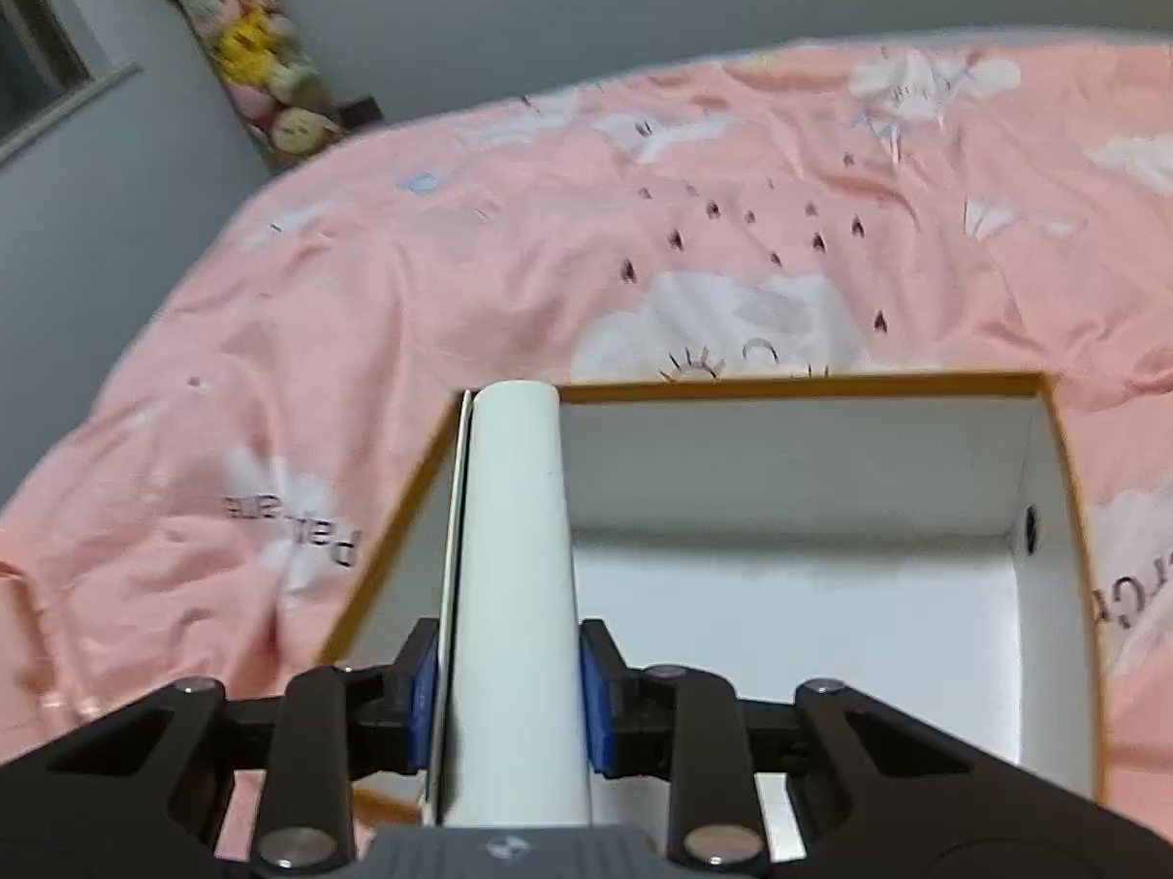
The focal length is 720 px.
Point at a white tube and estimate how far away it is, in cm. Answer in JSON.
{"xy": [516, 768], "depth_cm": 10.4}
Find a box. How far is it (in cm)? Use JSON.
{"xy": [888, 536], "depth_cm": 33.4}
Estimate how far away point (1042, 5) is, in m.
1.201
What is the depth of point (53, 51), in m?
1.343
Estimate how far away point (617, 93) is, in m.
0.737
